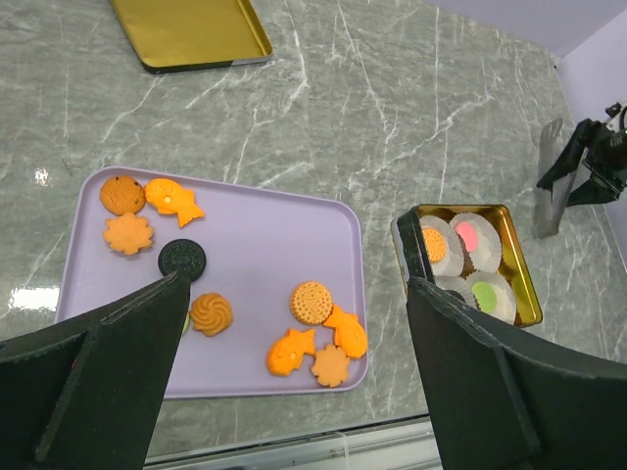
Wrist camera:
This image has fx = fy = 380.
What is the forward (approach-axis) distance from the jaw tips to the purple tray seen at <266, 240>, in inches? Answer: In the gripper's forward direction, the gap from the tips to the purple tray seen at <266, 240> measures 7.6 in.
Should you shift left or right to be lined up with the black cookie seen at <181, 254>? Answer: Compared with the jaws, the black cookie seen at <181, 254> is off to the left.
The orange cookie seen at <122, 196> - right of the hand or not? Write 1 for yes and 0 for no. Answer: 0
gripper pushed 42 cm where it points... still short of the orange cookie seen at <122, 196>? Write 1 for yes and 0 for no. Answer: 0
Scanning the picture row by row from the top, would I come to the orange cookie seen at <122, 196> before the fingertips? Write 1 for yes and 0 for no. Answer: 1.
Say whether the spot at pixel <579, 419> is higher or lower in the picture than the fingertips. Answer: In the picture, the spot at pixel <579, 419> appears lower than the fingertips.
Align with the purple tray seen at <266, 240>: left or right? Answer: Horizontally, the purple tray seen at <266, 240> is offset from the gripper to the left.
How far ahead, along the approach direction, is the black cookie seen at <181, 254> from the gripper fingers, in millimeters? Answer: The fingertips would draw level with the black cookie seen at <181, 254> after a forward move of 146 mm.
